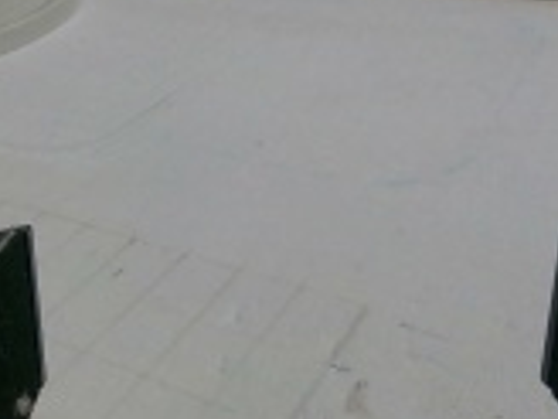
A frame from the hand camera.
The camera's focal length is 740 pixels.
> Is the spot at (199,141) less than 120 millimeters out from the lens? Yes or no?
No
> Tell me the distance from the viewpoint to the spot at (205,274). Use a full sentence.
From the viewpoint of this photo, the spot at (205,274) is 214 millimeters away.
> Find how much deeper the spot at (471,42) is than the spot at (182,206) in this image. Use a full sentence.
Depth-wise, the spot at (471,42) exceeds the spot at (182,206) by 108 millimeters.
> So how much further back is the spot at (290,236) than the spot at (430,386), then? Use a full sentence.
Along the optical axis, the spot at (290,236) is offset behind the spot at (430,386) by 55 millimeters.
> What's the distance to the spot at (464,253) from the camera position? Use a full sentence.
The spot at (464,253) is at a depth of 217 millimeters.
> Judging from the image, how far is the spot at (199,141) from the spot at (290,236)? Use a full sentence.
The spot at (290,236) lies at a distance from the spot at (199,141) of about 76 millimeters.
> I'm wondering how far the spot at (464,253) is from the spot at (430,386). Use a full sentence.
In the real scene, the spot at (430,386) and the spot at (464,253) are separated by 55 millimeters, point to point.
